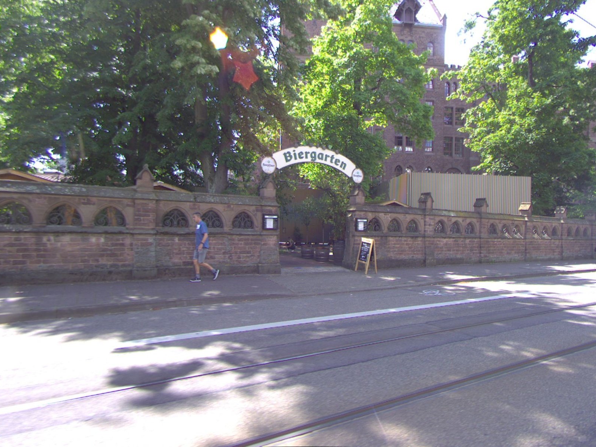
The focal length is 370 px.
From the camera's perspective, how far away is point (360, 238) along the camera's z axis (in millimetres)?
12536

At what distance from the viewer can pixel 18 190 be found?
27.6ft

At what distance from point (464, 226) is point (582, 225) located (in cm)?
850

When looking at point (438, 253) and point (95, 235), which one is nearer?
point (95, 235)

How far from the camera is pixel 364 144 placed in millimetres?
15900

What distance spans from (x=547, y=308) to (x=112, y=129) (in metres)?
14.7

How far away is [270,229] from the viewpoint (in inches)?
446

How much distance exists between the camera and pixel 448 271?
1260 centimetres

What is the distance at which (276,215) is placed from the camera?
1163cm

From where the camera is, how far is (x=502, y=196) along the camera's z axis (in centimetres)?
2090

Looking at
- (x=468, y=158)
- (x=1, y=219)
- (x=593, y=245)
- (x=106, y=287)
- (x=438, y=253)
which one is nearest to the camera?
(x=106, y=287)

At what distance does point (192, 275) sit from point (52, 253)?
3.18m

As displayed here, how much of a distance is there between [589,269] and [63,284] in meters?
19.0

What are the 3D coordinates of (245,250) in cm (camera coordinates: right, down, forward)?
(-158, 79, 1116)

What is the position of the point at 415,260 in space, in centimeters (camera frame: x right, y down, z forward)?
(464, 143, 1440)

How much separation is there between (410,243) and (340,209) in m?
3.10

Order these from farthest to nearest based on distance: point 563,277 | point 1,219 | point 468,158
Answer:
1. point 468,158
2. point 563,277
3. point 1,219

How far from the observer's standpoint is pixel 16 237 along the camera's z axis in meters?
8.37

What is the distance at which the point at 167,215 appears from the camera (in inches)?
398

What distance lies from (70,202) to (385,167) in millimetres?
35213

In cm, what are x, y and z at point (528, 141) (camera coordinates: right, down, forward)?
(1393, -474, 2177)

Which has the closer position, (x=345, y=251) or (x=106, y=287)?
(x=106, y=287)

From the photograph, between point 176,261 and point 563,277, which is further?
point 563,277
